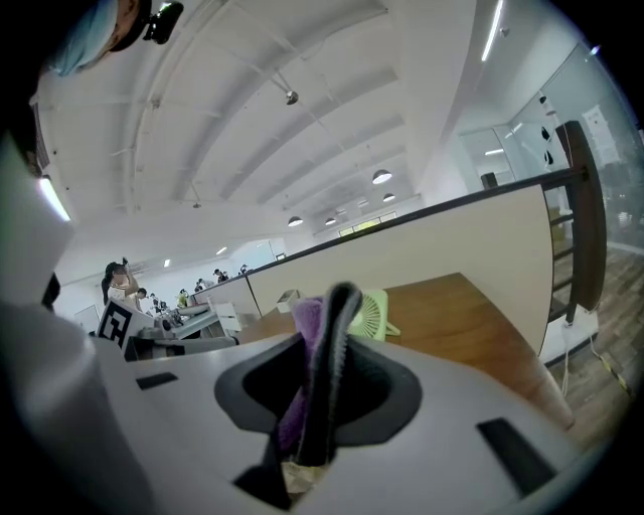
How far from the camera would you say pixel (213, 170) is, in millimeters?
2799 millimeters
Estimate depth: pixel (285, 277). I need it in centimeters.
90.6 centimeters
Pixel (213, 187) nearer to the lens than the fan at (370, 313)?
no
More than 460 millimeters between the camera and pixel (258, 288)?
yes
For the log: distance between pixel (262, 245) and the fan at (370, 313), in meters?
5.946 meters
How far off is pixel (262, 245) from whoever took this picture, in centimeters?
565.8 centimeters
